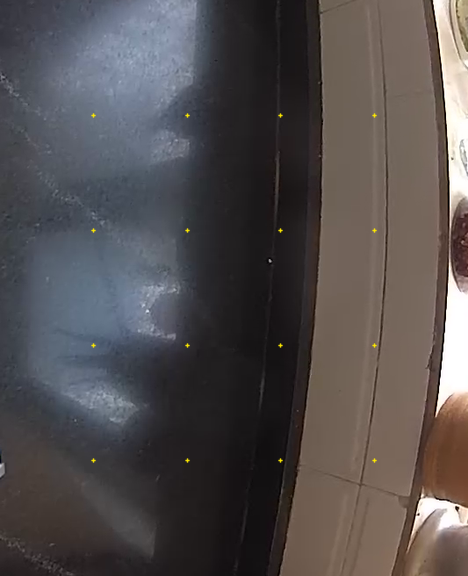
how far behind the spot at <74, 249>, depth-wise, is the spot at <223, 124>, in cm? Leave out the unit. 8.9
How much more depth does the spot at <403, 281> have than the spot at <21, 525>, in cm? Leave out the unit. 7.2
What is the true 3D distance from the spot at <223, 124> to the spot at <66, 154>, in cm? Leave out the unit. 15.7
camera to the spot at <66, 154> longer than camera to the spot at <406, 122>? no
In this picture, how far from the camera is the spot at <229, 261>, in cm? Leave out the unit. 47.3
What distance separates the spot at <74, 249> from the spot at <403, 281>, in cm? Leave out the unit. 25.9
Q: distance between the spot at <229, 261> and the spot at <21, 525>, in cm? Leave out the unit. 27.9
